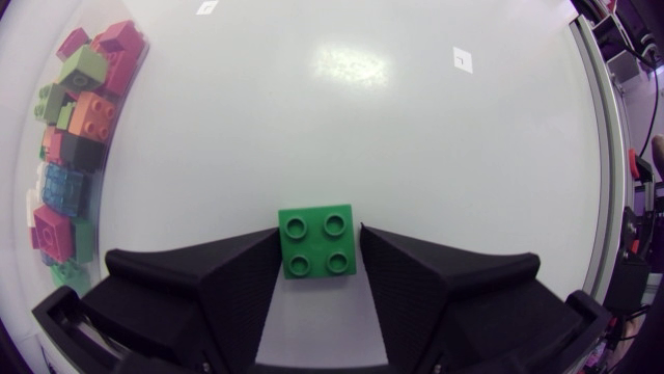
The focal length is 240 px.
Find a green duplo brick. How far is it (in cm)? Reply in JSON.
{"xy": [316, 229], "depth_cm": 9.9}
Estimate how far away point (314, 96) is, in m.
0.125
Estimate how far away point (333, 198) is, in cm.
11.7
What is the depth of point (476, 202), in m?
0.115
